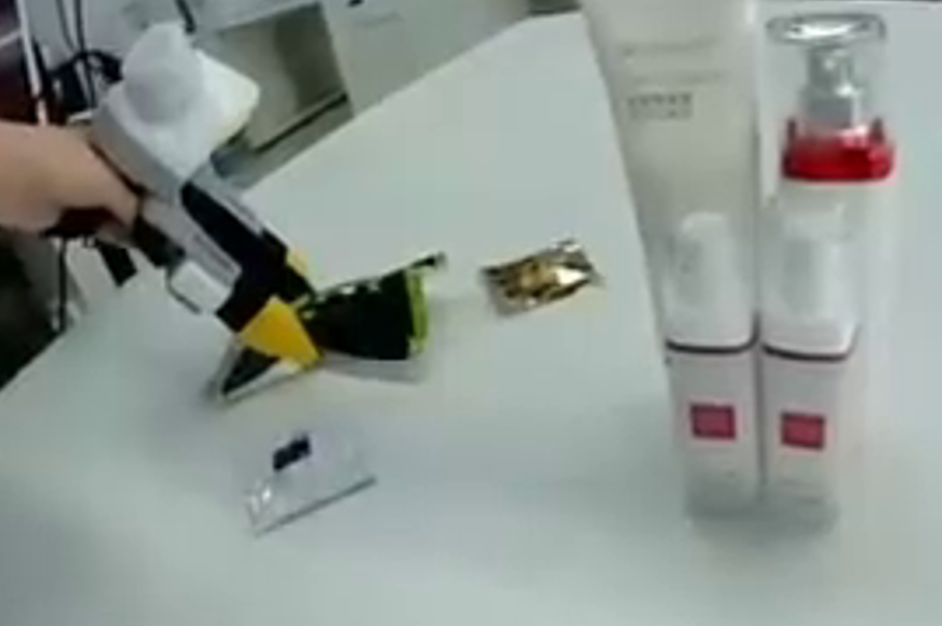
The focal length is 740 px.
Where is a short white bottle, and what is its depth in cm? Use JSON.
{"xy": [705, 288], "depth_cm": 21.3}
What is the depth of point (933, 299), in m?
0.343
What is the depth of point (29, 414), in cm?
45.4
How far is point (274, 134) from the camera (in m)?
3.605
